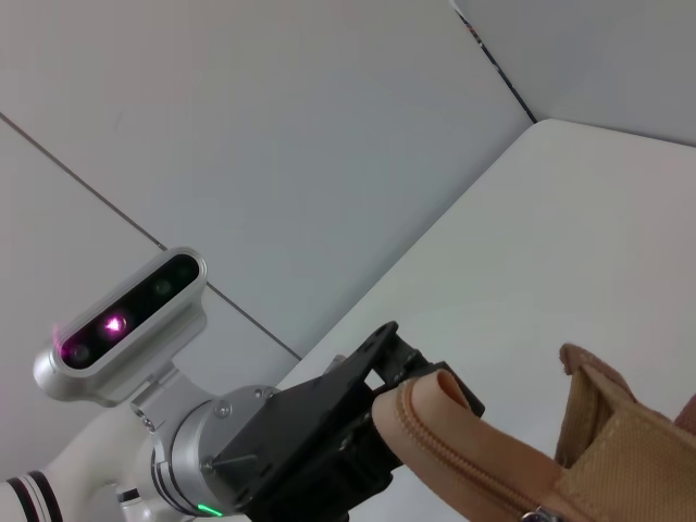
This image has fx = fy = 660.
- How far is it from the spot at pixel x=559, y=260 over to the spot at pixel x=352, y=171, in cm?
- It's about 25.1 centimeters.
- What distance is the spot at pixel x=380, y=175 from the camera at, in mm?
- Roughly 735 millimeters.
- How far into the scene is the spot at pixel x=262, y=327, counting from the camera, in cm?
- Looks like 75.5 centimeters.
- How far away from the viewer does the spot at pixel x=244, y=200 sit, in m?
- 0.692 meters from the camera.
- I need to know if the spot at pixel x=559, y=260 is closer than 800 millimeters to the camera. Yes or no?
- Yes.
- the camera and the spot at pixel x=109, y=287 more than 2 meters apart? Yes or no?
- No.
